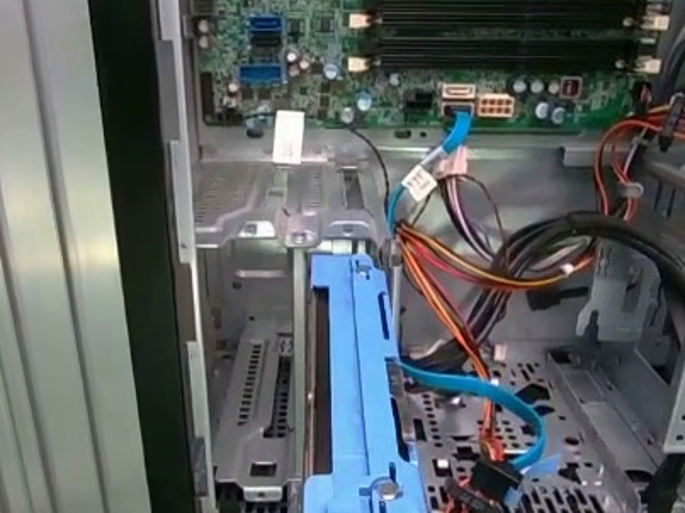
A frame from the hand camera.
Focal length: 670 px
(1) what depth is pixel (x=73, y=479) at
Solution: 48.7 cm
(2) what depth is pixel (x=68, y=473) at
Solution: 48.5 cm
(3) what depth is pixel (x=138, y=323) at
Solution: 24.6 cm
